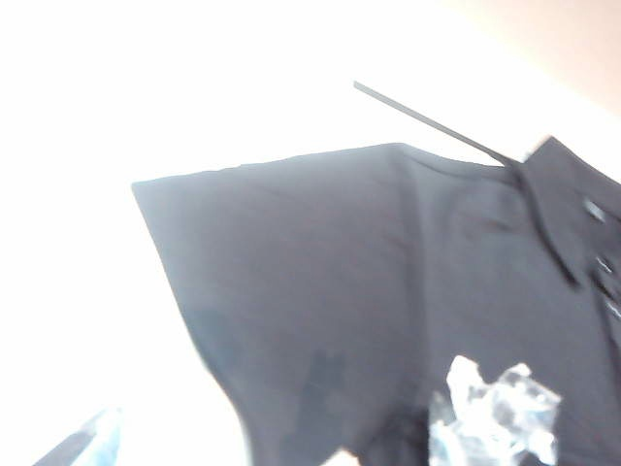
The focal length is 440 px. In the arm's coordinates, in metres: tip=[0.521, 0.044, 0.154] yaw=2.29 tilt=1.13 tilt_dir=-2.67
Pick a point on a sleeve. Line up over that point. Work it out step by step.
Sleeve: pixel (291, 273)
Where the gripper would land: (166, 454)
Offset right in the image ≈ 0.046 m
Offset up in the image ≈ 0.091 m
Image right, in the arm's axes = (cos(yaw), sin(yaw)) = (cos(2.29), sin(2.29)) = (-0.659, 0.752)
Image up, in the arm's axes = (-sin(yaw), cos(yaw)) = (-0.752, -0.659)
Move = offset right × image right + offset up × image up = 0.046 × (-0.659, 0.752) + 0.091 × (-0.752, -0.659) = (-0.099, -0.025) m
New position = tip + move = (0.521, 0.044) + (-0.099, -0.025) = (0.422, 0.019) m
Distance to move = √((-0.099)² + (-0.025)²) = 0.102 m
Lined up already (within 0.02 m)? 0.102 ≥ 0.02, so no
